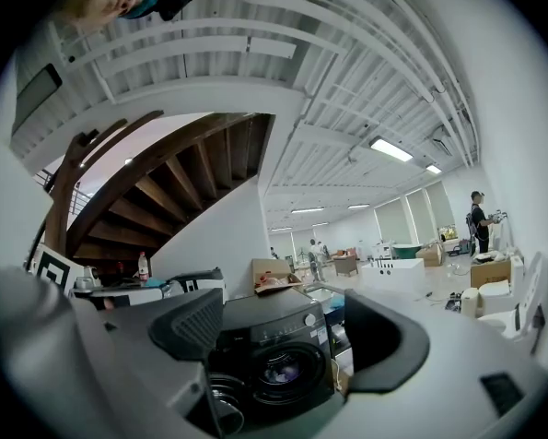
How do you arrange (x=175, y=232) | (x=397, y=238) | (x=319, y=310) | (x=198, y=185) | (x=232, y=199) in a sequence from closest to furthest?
(x=319, y=310) < (x=198, y=185) < (x=175, y=232) < (x=232, y=199) < (x=397, y=238)

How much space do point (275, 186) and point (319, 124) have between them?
5.670 feet

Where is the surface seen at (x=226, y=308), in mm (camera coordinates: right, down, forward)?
(-353, 637, 877)

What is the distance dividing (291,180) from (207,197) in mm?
1780

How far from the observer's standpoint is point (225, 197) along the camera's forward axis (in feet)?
6.944

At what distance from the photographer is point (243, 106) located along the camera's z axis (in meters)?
0.967

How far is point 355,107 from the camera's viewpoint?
1235 millimetres

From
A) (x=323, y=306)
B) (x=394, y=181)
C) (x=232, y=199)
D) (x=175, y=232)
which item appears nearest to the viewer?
(x=323, y=306)

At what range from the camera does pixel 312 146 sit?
1.943m

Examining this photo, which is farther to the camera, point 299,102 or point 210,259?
point 210,259

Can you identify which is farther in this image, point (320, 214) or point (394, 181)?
point (320, 214)

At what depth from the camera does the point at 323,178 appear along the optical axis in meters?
3.046

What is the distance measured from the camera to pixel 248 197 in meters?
2.249

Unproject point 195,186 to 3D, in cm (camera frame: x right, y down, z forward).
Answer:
(-95.0, -39.8, 156.2)

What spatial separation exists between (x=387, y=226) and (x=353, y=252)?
1.890 m

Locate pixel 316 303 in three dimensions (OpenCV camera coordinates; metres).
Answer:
(0.238, 0.482, 0.697)

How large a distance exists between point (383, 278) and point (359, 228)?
11.345 ft

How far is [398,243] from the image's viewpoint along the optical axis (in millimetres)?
4395

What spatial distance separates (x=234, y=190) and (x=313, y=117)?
5.049 ft

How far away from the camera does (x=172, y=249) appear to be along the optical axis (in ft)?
5.694

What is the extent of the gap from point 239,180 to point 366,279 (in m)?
3.896

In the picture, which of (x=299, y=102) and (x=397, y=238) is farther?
(x=397, y=238)

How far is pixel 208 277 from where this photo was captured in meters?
1.368
